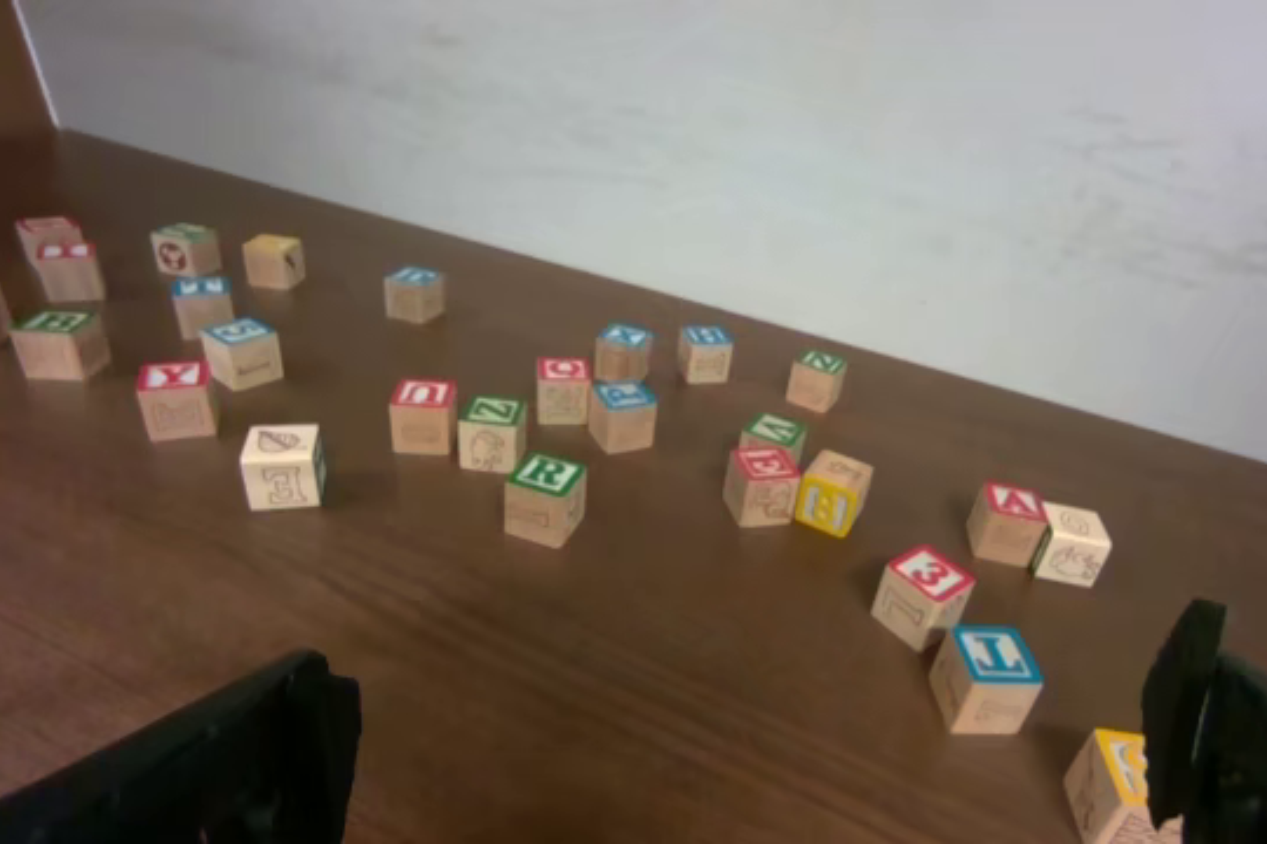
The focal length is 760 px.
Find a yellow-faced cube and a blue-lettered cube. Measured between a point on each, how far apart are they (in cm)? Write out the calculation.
Yellow-faced cube: pixel (838, 479), depth ≈ 40.1 cm
Blue-lettered cube: pixel (622, 402), depth ≈ 43.8 cm
Gap across the image ≈ 12.5 cm
Depth gap = 43.8 - 40.1 = 3.7 cm
Total distance = √(gap across the image² + depth gap²) = √(12.5² + 3.7²) = 13.0 cm
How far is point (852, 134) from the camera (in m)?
0.57
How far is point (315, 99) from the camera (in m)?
0.72
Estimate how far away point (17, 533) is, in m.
0.33
